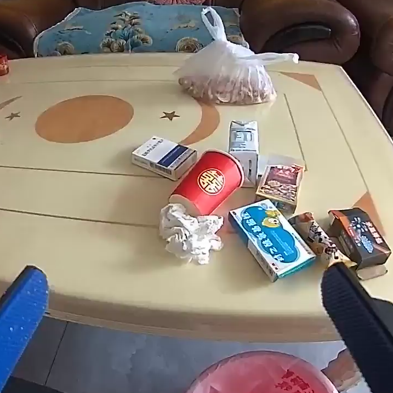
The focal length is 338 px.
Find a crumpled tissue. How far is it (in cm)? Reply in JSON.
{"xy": [191, 234], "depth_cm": 37.2}
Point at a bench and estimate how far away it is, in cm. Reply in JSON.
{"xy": [88, 261], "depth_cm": 39.1}
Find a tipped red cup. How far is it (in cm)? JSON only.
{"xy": [207, 184], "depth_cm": 41.3}
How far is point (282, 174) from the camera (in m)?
0.479
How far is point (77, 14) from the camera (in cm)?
159.2
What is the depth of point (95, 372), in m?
0.683
